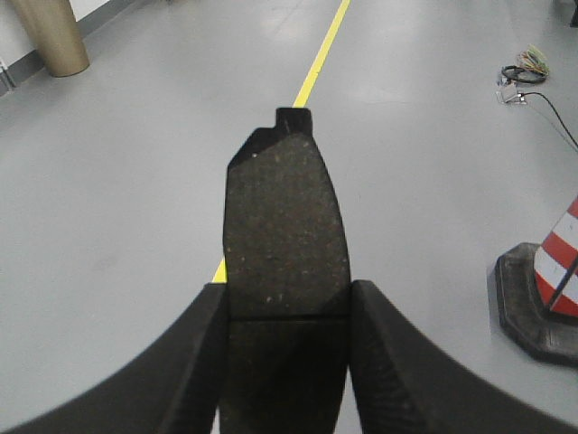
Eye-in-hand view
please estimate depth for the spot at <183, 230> 1.57 metres.
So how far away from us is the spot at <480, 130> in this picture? 1.87 metres.
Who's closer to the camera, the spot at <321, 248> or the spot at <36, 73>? The spot at <321, 248>.
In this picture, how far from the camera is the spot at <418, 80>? 2.21 metres.
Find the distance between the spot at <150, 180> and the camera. 1.79 metres.
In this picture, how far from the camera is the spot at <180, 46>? 2.77 metres.
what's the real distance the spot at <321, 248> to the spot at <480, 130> 1.94 metres.
